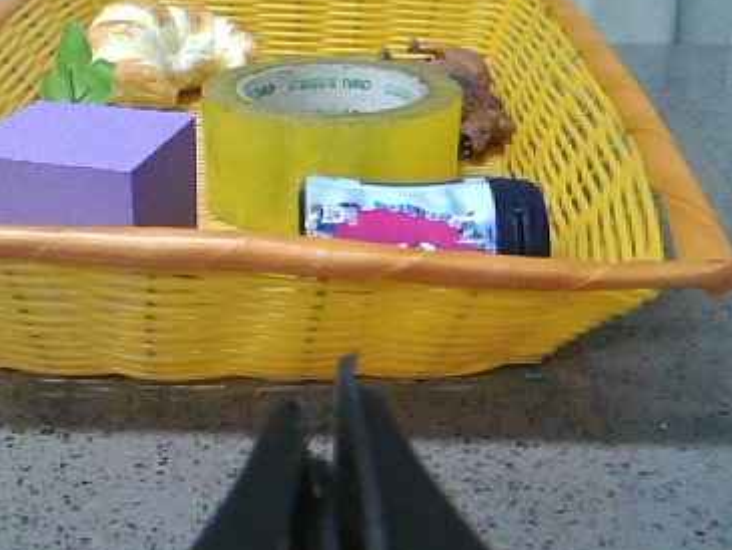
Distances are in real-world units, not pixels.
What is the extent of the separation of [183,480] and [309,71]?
0.776 ft

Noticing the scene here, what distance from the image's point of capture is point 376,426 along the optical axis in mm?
104

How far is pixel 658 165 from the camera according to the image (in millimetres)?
319

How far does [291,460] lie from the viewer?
0.096 meters

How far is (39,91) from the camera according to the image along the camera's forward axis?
1.573 ft

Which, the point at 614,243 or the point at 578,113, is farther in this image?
the point at 578,113

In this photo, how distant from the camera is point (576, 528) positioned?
259 millimetres

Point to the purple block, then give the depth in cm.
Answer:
[73,165], 28.8 cm

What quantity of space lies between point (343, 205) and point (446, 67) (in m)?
0.214

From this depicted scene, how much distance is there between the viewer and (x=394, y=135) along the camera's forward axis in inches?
14.76

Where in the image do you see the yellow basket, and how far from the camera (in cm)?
(219,292), 26.1 cm

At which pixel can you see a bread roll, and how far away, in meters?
(167,43), 0.518 meters

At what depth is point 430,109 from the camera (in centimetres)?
39.0

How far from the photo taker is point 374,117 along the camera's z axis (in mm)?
376

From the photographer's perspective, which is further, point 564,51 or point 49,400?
point 564,51

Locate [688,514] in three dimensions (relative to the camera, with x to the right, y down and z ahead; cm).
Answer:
(8.3, 6.1, 26.6)

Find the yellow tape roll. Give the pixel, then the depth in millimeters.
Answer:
[331,137], 369 millimeters

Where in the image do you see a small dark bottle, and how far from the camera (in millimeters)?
(428, 215), 310 millimeters

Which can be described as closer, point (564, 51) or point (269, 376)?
point (269, 376)

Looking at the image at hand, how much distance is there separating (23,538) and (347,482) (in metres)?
0.179

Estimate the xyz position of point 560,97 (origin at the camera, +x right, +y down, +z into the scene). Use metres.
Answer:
(0.085, -0.078, 0.434)

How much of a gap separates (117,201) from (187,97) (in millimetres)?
265
